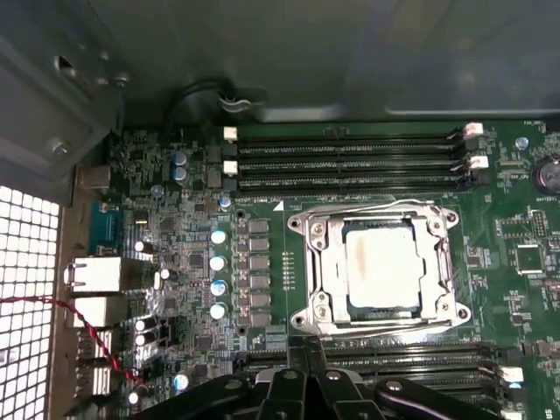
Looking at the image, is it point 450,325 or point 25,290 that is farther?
point 450,325

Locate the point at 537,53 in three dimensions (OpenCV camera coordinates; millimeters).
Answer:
(119, -74, 159)

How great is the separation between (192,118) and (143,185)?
0.163ft

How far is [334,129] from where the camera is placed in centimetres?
21.6

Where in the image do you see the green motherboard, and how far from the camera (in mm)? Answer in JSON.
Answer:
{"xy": [263, 201], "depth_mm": 207}

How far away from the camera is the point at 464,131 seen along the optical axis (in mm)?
202

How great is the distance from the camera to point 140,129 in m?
0.216

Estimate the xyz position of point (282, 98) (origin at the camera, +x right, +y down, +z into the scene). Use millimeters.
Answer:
(1, -66, 198)

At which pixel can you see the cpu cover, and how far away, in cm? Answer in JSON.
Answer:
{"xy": [442, 263], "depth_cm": 19.7}

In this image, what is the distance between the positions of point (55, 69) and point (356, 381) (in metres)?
0.149

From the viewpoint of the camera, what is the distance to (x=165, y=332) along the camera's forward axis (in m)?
0.184

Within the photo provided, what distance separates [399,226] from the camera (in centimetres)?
20.1

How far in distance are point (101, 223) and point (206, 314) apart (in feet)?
0.259

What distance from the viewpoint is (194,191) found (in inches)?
8.17

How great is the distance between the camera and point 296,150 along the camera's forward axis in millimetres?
212

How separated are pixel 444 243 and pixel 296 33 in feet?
0.455

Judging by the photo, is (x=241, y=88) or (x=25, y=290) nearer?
(x=25, y=290)

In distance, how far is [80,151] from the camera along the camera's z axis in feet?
0.509

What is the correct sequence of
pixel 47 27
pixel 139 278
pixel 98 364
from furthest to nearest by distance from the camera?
pixel 139 278, pixel 98 364, pixel 47 27
